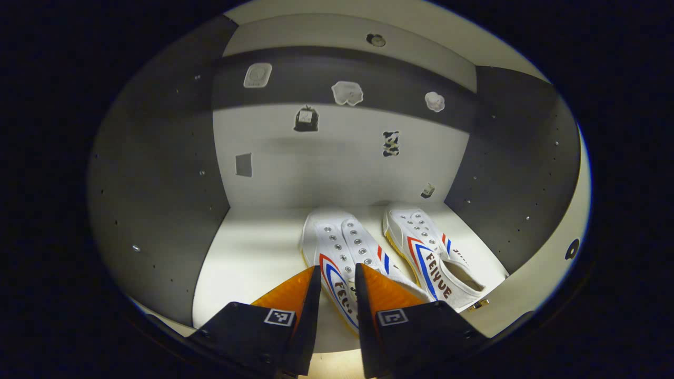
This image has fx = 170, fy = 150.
Of the two, the spot at (215, 103) and the spot at (316, 202), which one is farther back?
The spot at (316, 202).

Let me check the distance from the spot at (316, 202) to the spot at (291, 257). (Unit: millimeters) A rough figure will do. Write numbers in words.
One hundred thirty-six millimetres.

the spot at (242, 193) or the spot at (291, 257) nearer to camera
The spot at (291, 257).

How far is the spot at (242, 193) from the spot at (415, 226)? (Unit: millimeters) A rough figure will do. Write numbers in words.
Three hundred three millimetres.

How far does the spot at (267, 122) lie from the point of view of this shot? (Unit: millimeters) A rough figure will do. Write numbers in words.
Two hundred eighteen millimetres.

What's the 3D distance the spot at (424, 270) to the spot at (215, 103)? (Unit: millimeters) A rough figure will do. Write numbers in words.
Three hundred ninety-five millimetres.

